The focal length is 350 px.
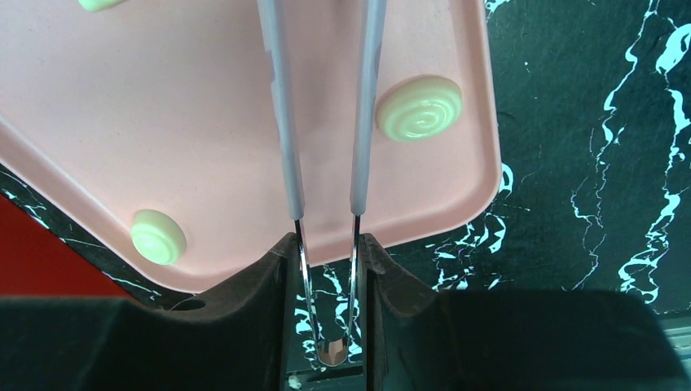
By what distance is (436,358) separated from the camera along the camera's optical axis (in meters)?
0.045

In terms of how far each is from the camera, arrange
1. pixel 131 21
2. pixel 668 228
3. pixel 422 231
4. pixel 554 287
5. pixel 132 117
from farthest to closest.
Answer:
pixel 554 287 > pixel 668 228 > pixel 422 231 > pixel 132 117 > pixel 131 21

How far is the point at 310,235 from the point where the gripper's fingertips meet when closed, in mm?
72

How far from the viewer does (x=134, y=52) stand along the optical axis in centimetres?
14.5

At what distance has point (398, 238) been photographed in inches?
8.40

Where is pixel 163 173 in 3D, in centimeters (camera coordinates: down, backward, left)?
(-1.4, -18.5, 9.6)

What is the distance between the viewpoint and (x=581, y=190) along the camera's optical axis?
0.205 meters

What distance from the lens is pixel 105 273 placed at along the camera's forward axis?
0.796 ft

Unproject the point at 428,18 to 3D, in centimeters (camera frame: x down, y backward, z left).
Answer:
(-7.2, -14.0, -3.3)

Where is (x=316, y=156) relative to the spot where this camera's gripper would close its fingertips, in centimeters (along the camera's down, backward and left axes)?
(-3.9, -3.3, 0.7)

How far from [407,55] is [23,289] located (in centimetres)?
23.6

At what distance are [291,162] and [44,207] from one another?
0.152 m

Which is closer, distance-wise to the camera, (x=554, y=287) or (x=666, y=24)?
(x=666, y=24)

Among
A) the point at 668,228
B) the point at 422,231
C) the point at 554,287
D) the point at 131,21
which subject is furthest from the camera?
the point at 554,287

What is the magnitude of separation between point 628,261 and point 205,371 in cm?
29.9

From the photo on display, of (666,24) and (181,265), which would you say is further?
(181,265)

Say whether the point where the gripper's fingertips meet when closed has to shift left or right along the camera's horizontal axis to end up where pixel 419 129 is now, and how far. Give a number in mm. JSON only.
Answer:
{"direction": "right", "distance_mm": 40}

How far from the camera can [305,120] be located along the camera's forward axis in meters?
0.168

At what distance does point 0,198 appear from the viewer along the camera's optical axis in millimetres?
193

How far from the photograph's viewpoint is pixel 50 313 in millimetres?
33

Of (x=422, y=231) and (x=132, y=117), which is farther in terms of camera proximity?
(x=422, y=231)

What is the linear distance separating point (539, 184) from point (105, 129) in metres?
0.230

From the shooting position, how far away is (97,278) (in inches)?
9.32

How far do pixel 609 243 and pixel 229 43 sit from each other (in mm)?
264

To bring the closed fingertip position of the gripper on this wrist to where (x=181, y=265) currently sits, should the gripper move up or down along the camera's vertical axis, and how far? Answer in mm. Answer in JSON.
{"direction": "down", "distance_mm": 26}

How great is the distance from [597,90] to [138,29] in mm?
203

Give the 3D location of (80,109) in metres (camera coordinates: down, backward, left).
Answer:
(-0.041, -0.160, 0.122)
